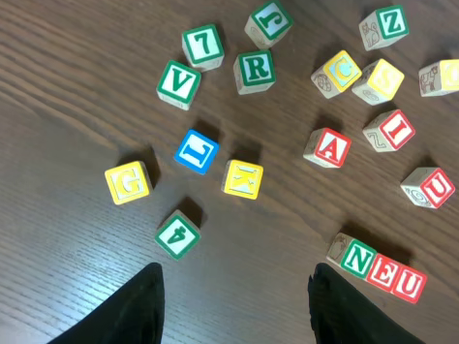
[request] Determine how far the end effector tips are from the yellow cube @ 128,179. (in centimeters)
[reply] Distance is 19.1 centimeters.
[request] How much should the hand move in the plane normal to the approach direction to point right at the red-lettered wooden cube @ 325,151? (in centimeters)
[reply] Shift 8.4 centimeters to the right and 4.0 centimeters down.
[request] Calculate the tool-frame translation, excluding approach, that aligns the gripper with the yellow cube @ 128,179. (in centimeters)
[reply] The sideways and vertical offset from the gripper's axis to the yellow cube @ 128,179 is 8.8 centimeters to the left and 5.1 centimeters down.
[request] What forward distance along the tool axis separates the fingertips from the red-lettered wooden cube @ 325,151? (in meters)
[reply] 0.197 meters along the approach axis.
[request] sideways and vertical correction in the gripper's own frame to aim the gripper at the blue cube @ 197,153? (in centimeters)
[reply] To center the blue cube @ 197,153 on the tool axis, the gripper moves 3.2 centimeters to the left and 3.5 centimeters down.
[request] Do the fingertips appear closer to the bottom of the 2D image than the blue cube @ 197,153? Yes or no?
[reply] Yes.
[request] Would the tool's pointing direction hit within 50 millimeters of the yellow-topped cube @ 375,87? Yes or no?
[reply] no
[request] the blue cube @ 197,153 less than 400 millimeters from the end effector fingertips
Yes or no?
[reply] yes
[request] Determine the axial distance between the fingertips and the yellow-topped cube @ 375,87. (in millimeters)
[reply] 230 millimeters ahead.
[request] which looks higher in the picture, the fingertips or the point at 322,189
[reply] The point at 322,189 is higher in the picture.
